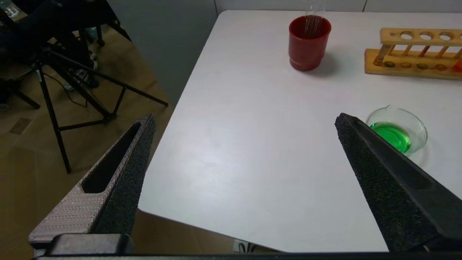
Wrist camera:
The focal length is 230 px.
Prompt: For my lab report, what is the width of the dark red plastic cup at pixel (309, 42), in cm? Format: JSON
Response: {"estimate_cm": 7.7}

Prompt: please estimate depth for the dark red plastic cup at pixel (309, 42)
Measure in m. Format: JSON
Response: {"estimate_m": 0.450}

